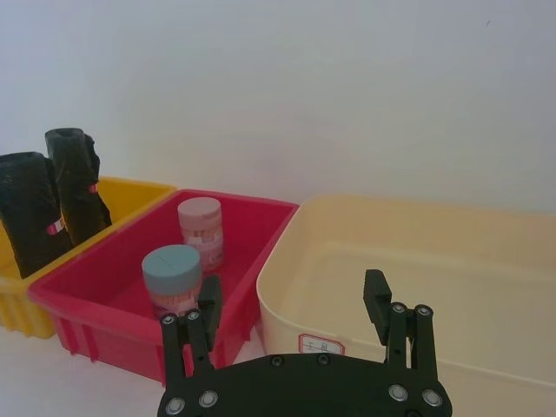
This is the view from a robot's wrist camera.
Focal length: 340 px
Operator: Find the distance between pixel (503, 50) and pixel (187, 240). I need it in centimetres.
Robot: 41
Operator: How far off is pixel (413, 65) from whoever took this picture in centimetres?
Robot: 41
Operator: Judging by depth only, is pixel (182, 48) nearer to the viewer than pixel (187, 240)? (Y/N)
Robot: N
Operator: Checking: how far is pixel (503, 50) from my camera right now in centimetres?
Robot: 37
